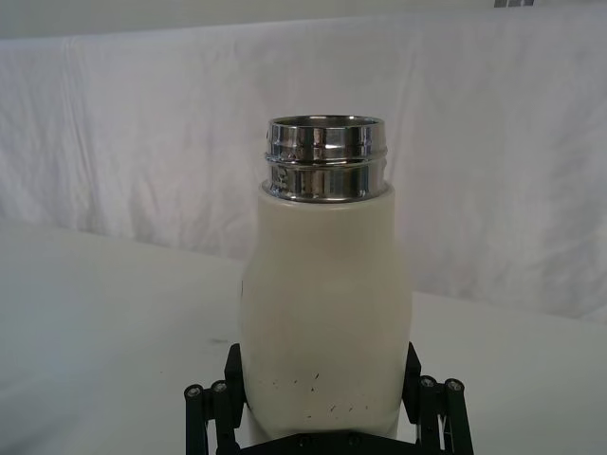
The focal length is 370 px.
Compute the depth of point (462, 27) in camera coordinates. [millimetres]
About 394 mm.
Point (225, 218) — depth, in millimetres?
Roughly 595 mm from the viewpoint.
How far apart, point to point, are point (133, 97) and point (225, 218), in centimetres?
Around 23.5 cm, point to point.
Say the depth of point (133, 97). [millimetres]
576 mm, roughly.
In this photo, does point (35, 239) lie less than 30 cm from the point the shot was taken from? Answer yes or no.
no
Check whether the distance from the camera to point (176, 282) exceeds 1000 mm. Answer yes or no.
no
